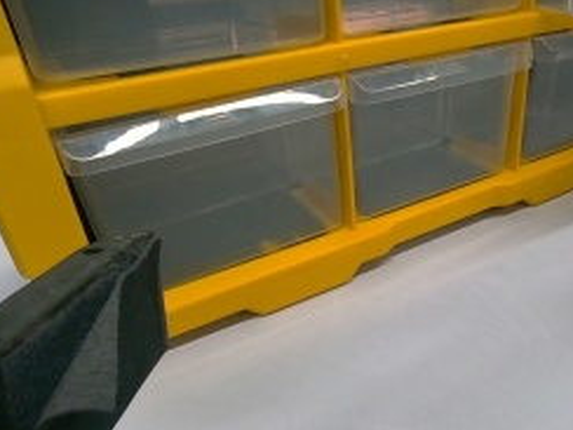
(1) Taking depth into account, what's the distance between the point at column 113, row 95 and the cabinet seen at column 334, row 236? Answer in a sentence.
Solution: The real-world distance between the point at column 113, row 95 and the cabinet seen at column 334, row 236 is approximately 126 millimeters.
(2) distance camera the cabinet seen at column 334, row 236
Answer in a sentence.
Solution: The cabinet seen at column 334, row 236 has a depth from the camera of 268 millimeters.
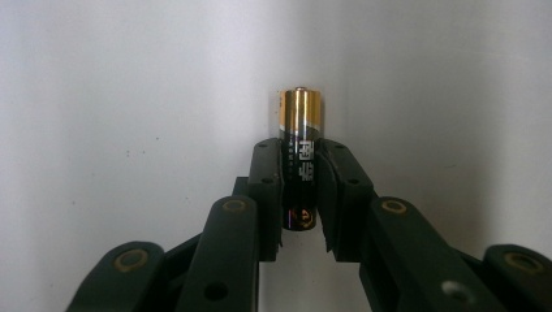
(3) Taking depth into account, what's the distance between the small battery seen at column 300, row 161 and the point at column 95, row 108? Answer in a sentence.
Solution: The real-world distance between the small battery seen at column 300, row 161 and the point at column 95, row 108 is approximately 81 millimeters.
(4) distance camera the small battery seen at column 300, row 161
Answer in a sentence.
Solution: The small battery seen at column 300, row 161 has a depth from the camera of 86 millimeters.
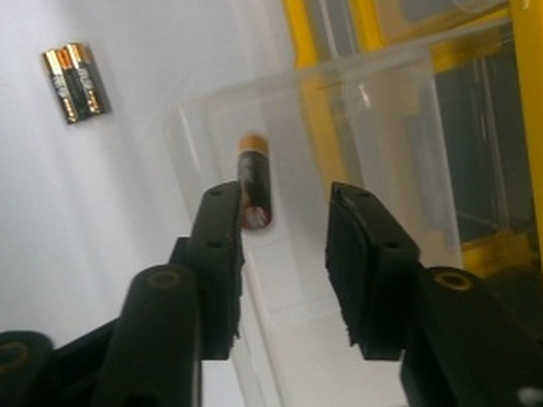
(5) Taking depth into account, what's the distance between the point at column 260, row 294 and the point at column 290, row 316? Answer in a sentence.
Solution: The real-world distance between the point at column 260, row 294 and the point at column 290, row 316 is approximately 34 millimeters.
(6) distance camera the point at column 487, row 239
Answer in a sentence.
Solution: The point at column 487, row 239 has a depth from the camera of 229 millimeters.
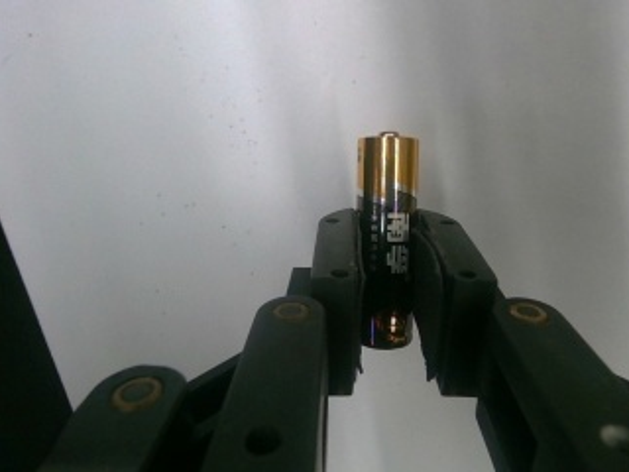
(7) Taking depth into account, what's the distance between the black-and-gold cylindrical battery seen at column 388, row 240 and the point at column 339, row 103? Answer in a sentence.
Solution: The real-world distance between the black-and-gold cylindrical battery seen at column 388, row 240 and the point at column 339, row 103 is approximately 56 millimeters.
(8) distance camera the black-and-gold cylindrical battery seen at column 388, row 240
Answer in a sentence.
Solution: The black-and-gold cylindrical battery seen at column 388, row 240 has a depth from the camera of 96 millimeters.
